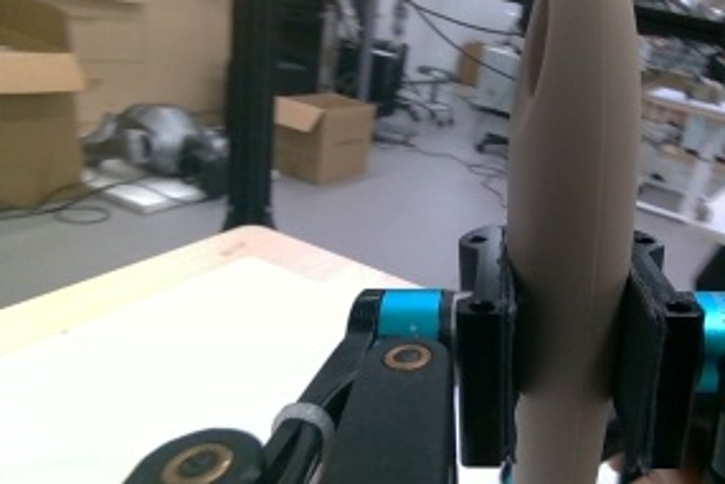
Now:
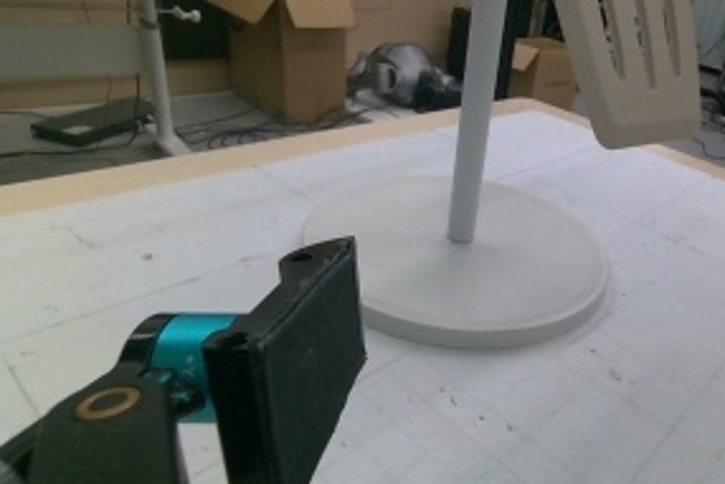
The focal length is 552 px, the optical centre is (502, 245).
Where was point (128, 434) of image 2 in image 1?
on the gripper
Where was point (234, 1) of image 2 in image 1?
out of view
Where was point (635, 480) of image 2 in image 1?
out of view
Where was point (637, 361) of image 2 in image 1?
out of view
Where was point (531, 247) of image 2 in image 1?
out of view
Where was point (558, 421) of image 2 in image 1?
out of view
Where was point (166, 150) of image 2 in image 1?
out of view
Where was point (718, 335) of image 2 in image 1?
out of view
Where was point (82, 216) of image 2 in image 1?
out of view
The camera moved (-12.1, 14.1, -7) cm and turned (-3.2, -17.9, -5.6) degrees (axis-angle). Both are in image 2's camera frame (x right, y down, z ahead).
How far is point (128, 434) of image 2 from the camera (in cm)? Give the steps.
Same point in image 1: it moves with the camera, so can't triangulate
Depth by eye ≈ 5.4 cm
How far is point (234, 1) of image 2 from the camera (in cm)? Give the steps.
Same point in image 1: out of view, so can't triangulate
Depth by eye ≈ 210.1 cm
